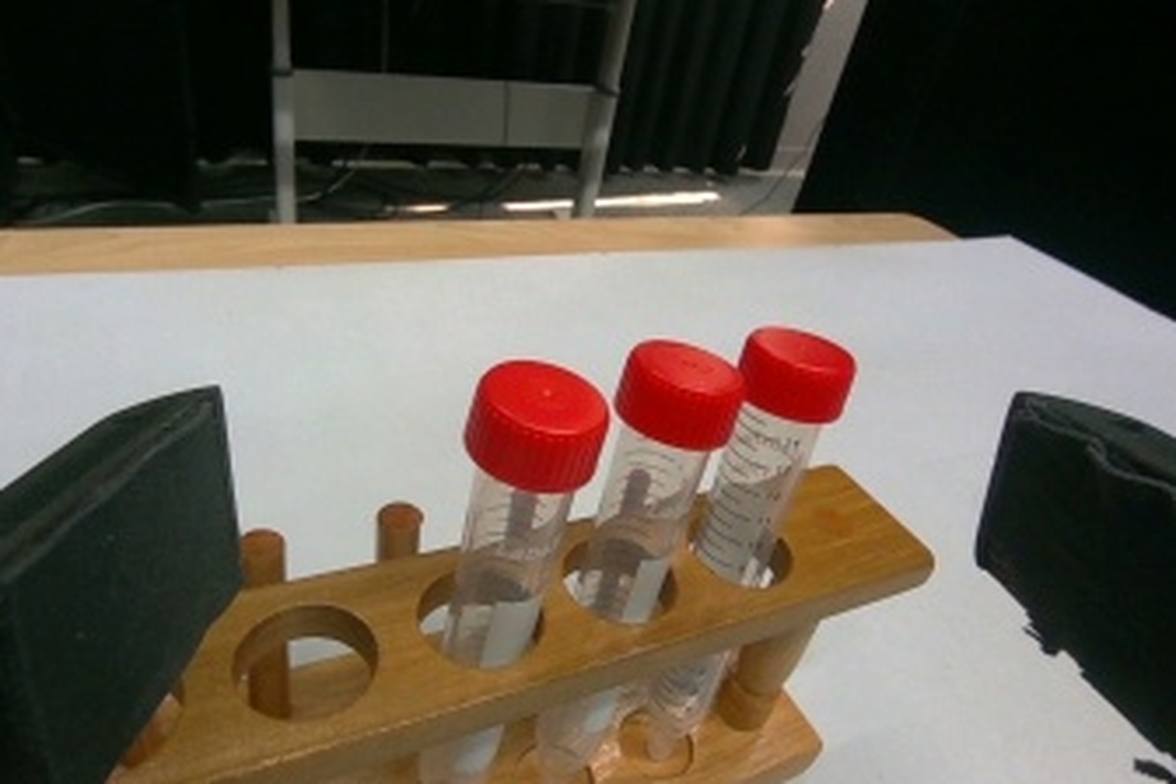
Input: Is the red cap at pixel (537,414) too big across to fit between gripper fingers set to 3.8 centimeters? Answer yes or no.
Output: no
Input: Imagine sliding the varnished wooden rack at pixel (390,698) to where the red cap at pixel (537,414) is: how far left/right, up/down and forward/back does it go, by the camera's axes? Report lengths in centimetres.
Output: 2.4 centimeters right / 4.6 centimeters up / 1.1 centimeters back
